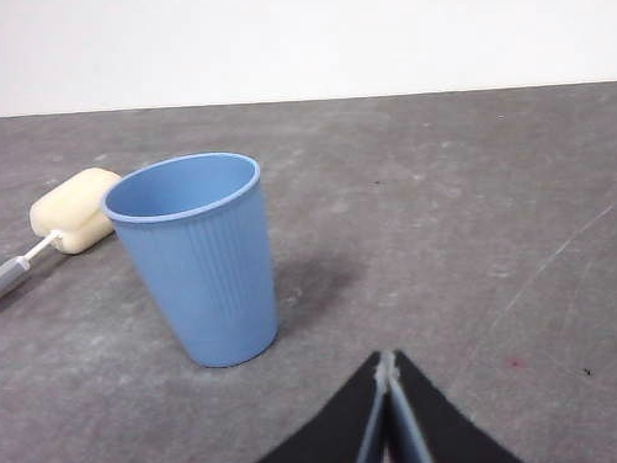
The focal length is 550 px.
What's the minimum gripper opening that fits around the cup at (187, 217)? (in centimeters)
Just about 6.6 cm.
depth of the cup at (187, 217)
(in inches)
Its depth is about 9.9 in.
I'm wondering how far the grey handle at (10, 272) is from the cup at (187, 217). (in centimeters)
Looks like 25.2 cm.
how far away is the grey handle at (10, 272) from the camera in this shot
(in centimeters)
41.5 cm or so.
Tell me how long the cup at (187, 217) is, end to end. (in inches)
Around 4.8 in, longest side.
